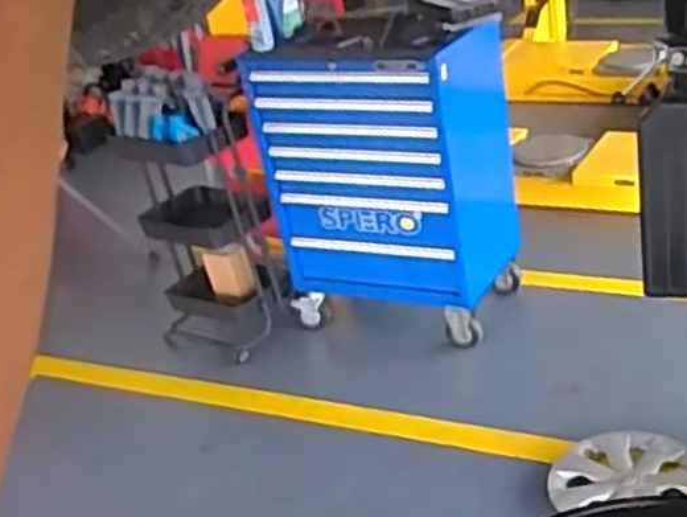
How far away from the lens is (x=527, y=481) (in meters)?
2.35

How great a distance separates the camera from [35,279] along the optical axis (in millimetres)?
221

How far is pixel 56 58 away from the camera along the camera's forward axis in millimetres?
217

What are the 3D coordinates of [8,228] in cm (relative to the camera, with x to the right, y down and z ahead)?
(-6.7, -0.5, 20.5)

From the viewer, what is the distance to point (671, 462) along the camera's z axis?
7.562 ft

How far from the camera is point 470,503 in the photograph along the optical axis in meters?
2.35

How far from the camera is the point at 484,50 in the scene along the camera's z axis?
288.8 centimetres

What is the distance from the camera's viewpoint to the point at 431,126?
2809 mm

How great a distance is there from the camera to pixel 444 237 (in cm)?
295.8

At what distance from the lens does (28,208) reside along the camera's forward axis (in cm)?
21.1
